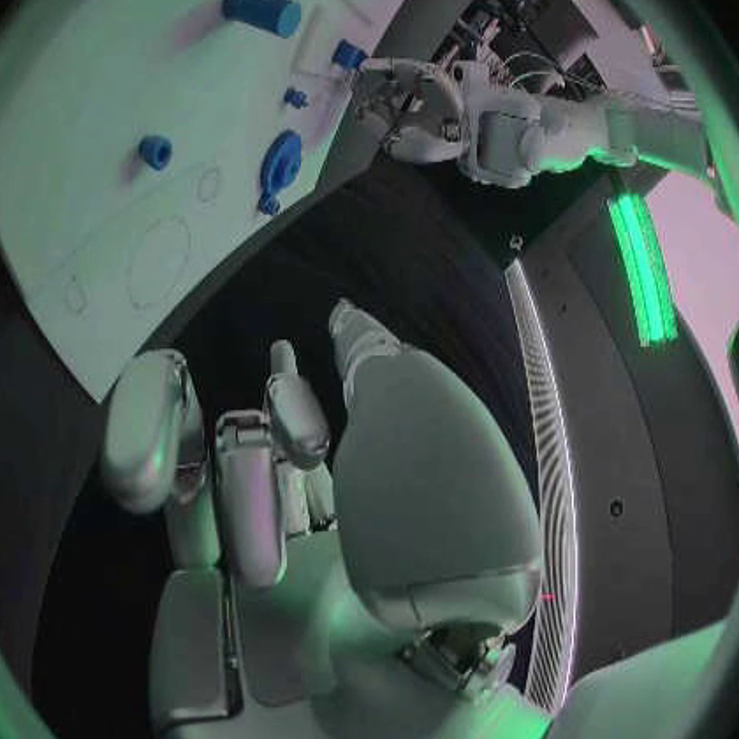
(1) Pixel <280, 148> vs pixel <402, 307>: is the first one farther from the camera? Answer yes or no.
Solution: no
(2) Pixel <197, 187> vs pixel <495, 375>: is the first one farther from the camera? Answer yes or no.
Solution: no
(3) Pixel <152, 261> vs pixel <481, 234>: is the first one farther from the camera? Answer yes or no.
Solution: no
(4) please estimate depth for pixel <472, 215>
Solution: 96 inches
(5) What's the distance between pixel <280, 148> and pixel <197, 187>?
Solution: 4 inches
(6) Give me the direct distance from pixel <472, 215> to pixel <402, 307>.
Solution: 85 inches
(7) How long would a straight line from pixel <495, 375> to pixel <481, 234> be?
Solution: 73 inches
